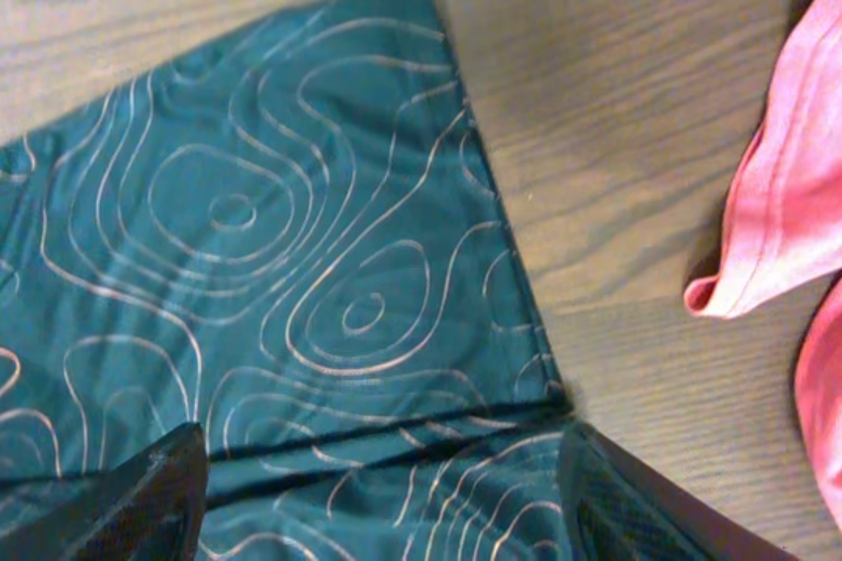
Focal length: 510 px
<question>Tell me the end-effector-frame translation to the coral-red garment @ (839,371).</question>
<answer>right by 7.6 in, down by 2.1 in, forward by 4.2 in</answer>
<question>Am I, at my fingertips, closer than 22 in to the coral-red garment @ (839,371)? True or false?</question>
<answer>true</answer>
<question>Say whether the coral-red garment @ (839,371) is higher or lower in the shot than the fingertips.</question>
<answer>higher</answer>
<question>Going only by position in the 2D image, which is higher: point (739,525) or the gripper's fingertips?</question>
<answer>the gripper's fingertips</answer>
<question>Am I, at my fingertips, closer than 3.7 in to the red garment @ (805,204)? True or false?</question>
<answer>false</answer>
